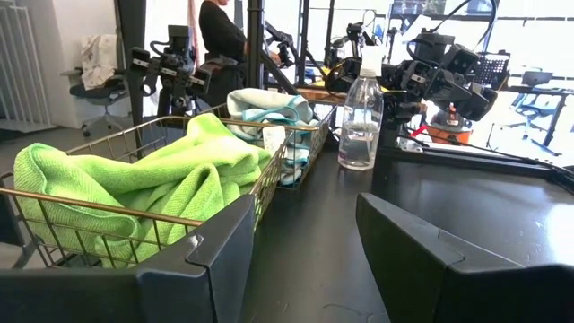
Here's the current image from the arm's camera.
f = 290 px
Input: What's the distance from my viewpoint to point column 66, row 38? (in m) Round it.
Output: 3.62 m
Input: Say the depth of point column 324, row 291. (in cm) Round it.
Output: 31 cm
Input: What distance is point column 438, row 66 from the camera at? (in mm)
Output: 526 mm
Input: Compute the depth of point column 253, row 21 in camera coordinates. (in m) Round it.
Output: 0.72 m
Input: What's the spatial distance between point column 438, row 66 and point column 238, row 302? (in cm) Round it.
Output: 57 cm
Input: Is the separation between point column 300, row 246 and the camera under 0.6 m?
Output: Yes
